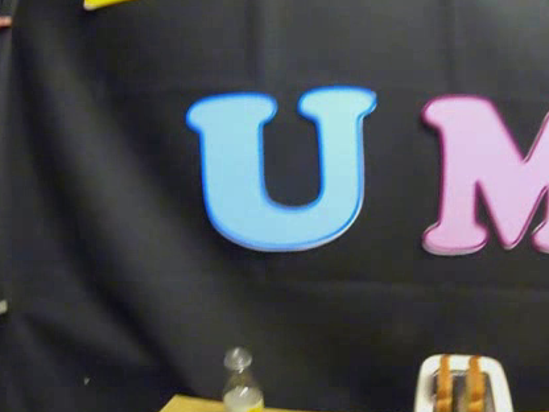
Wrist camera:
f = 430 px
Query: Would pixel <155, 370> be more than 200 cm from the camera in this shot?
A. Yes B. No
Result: B
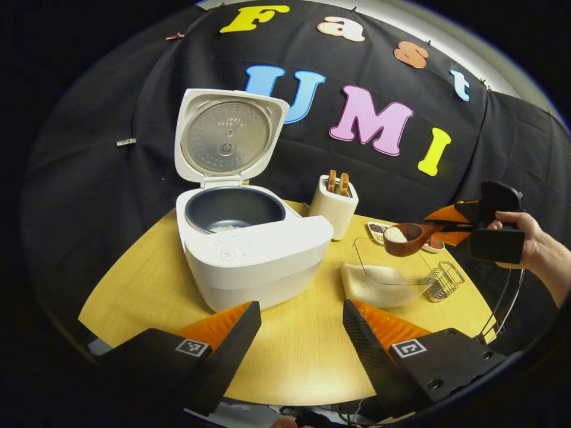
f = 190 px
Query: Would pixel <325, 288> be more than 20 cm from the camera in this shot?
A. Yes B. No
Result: A
